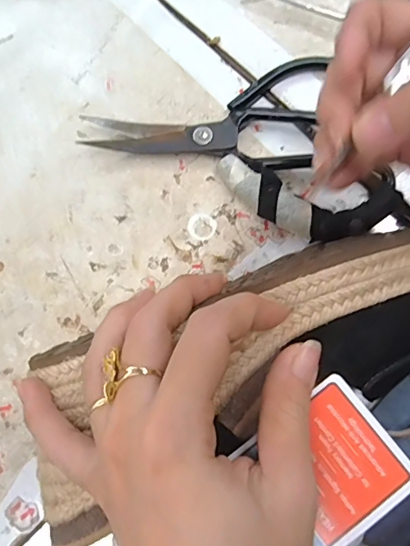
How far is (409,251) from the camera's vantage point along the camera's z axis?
0.202 meters

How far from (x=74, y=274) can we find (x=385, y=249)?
17.3 centimetres

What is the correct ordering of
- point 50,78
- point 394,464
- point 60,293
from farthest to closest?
1. point 50,78
2. point 60,293
3. point 394,464

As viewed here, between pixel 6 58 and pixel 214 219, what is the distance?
0.183 metres

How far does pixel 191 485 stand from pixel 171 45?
27.7 centimetres

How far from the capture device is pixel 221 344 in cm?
16.0

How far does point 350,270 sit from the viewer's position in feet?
0.632

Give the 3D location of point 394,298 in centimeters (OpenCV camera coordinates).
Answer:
(8.1, 1.0, 19.5)

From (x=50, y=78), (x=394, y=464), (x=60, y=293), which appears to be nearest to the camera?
(x=394, y=464)

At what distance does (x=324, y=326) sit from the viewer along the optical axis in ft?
0.627

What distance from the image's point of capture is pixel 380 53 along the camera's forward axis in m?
0.190

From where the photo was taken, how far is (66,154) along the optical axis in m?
0.290

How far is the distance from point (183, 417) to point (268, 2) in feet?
0.960

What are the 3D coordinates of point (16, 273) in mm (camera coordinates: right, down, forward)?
(-111, -1, 275)

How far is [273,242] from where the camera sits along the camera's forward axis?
0.278 meters

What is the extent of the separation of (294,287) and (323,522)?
0.289 ft

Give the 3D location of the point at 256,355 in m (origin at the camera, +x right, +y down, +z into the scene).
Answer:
(0.022, 0.035, 0.198)

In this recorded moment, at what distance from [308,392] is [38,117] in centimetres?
24.1

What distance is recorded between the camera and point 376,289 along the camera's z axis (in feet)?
0.633

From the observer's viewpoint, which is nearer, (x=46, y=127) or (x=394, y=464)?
(x=394, y=464)

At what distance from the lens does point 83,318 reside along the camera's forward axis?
268mm

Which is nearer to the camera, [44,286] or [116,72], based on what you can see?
[44,286]

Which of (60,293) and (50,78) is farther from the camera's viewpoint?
(50,78)
